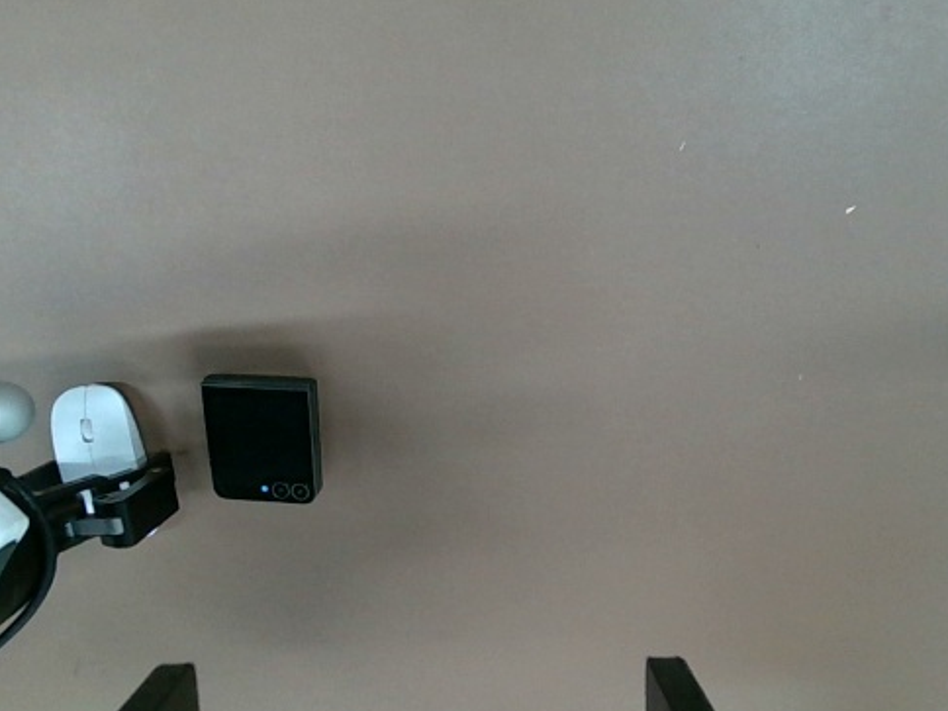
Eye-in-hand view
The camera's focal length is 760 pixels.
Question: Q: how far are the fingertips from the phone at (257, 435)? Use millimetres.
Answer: The gap is 351 millimetres.

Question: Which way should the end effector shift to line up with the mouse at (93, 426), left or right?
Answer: For the mouse at (93, 426), it's left.

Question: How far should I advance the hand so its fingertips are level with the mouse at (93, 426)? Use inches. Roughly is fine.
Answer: Approximately 13 inches.

